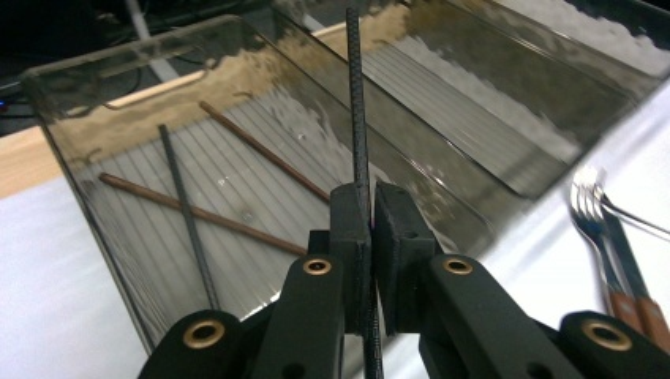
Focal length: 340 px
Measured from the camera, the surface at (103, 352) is 195 millimeters away.
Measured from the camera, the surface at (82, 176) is 223 millimeters away.
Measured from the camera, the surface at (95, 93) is 253 millimeters away.
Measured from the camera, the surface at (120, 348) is 197 millimeters away.
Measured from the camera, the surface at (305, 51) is 285 millimeters away.
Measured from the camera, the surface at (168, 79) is 289 millimeters away.
